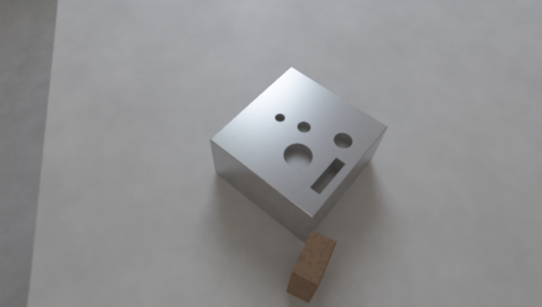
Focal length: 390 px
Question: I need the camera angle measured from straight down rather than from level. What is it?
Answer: 32 degrees.

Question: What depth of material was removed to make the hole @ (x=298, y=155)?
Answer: 0.3 inches.

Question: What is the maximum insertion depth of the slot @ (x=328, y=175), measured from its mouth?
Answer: 0.5 inches.

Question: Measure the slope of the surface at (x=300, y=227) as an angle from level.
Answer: 90 degrees.

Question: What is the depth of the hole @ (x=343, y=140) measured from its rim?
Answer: 0.3 inches.

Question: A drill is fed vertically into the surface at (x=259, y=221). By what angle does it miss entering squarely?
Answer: 0 degrees.

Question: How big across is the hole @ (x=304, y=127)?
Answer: 0.4 inches.

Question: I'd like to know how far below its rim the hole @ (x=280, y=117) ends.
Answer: 0.2 inches.

